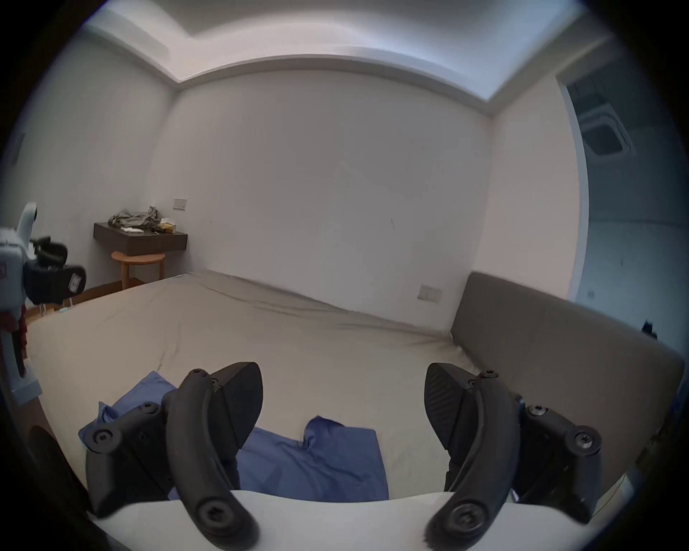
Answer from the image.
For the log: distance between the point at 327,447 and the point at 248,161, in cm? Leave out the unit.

170.6

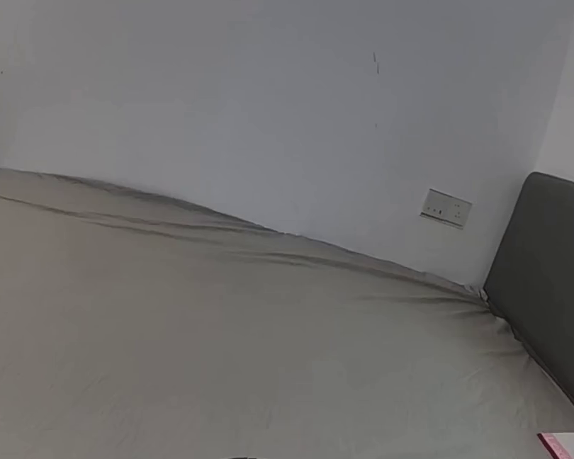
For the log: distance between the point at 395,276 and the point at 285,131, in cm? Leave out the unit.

60.0

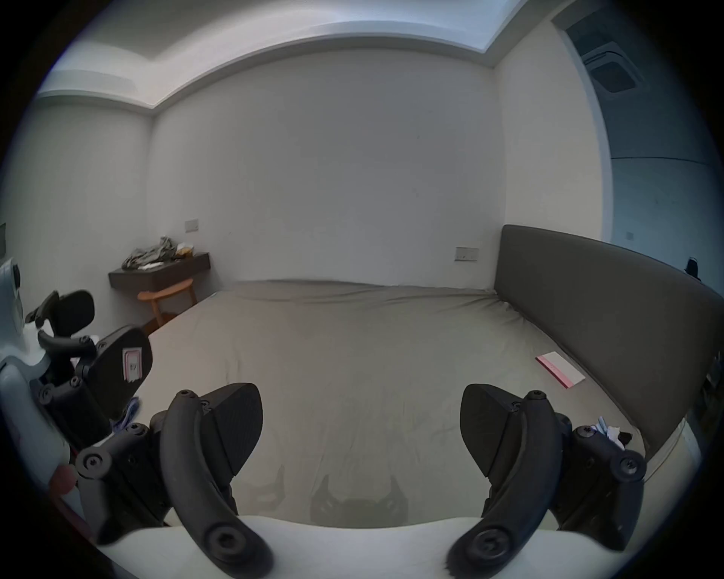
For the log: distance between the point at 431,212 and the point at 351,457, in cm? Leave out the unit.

136.6

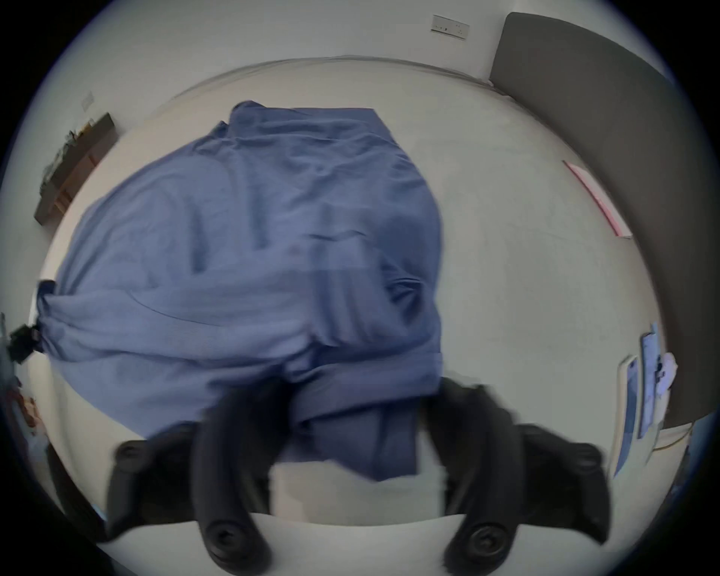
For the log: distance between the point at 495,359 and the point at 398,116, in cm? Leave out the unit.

31.7

